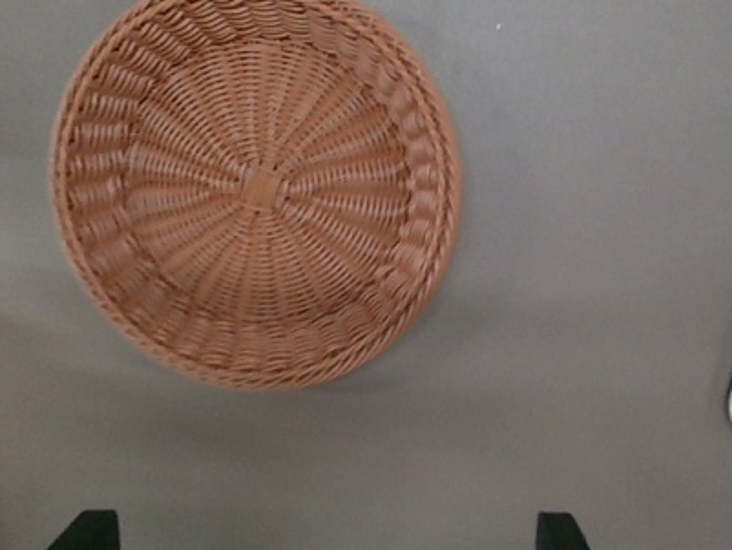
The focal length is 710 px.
Range to the spot at 541,410?
1. 0.917 m 2. 0.367 m 3. 0.232 m 4. 0.580 m
Answer:
4
depth of the spot at 495,92
1. 2.040 m 2. 0.274 m 3. 0.535 m 4. 1.044 m
Answer:
3
distance the spot at 333,399 and the spot at 322,114
1. 0.230 m 2. 0.073 m 3. 0.407 m 4. 0.130 m
Answer:
1
